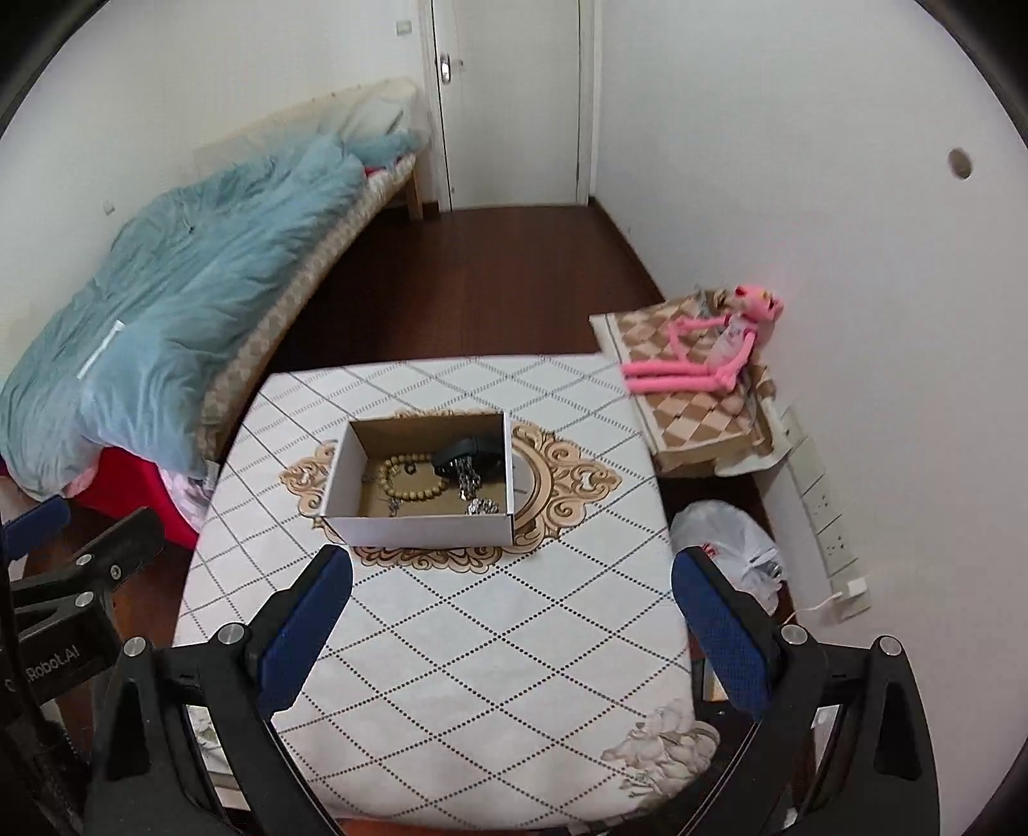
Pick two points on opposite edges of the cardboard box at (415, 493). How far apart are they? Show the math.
Real span ≈ 13.9 cm
Edge pixels: (413, 415), (417, 547)
Span in the image = √((417 - 413)² + (547 - 415)²) = 132 px
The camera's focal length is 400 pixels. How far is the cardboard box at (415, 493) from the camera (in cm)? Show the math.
Depth = focal length × real span / span in the image = 400 × 13.9 / 132 = 42.1 cm
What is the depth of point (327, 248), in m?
0.963
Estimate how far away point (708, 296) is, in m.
0.906
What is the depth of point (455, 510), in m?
0.419
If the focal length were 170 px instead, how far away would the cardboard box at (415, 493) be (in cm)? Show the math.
Depth = focal length × real span / span in the image = 170 × 13.9 / 132 = 17.9 cm
